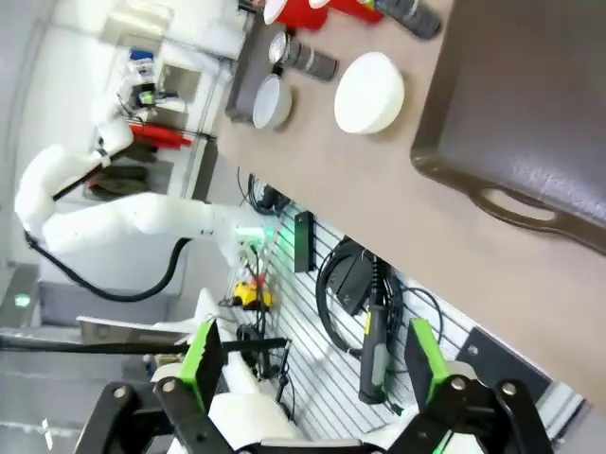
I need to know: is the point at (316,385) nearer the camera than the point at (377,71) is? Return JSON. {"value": false}
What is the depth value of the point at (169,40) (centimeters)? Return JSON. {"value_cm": 317.2}
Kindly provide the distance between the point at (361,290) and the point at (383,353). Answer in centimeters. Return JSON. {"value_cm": 13.8}
